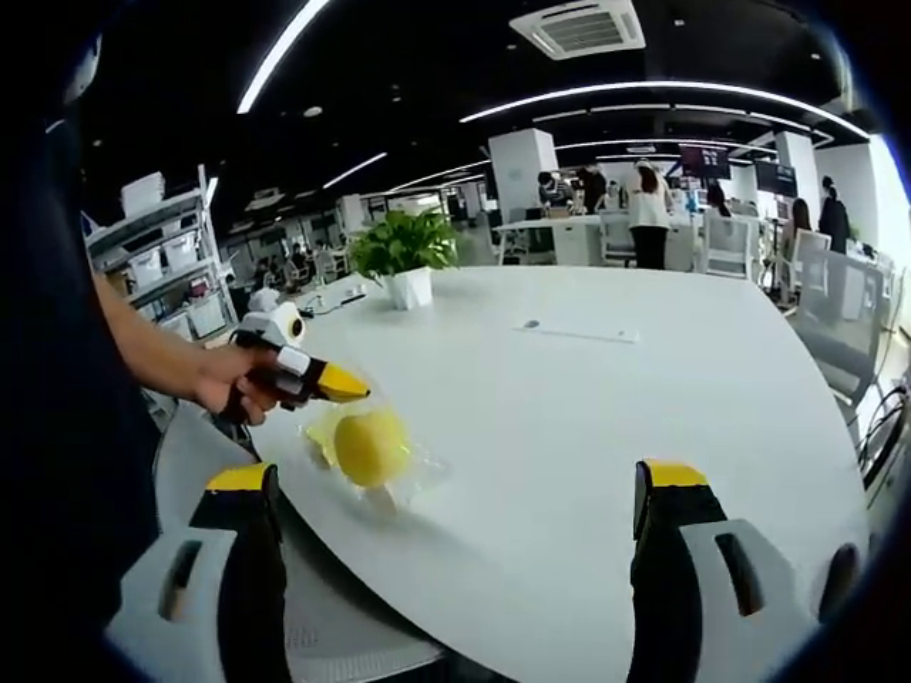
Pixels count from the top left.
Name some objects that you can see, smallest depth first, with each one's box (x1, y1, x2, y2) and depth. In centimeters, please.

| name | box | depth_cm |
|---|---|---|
| yellow fruit in plastic bag | [335, 410, 411, 488] | 24.9 |
| green potted plant | [350, 211, 457, 310] | 83.9 |
| white storage bin | [188, 296, 226, 337] | 169.1 |
| gray mesh chair | [601, 213, 636, 268] | 272.0 |

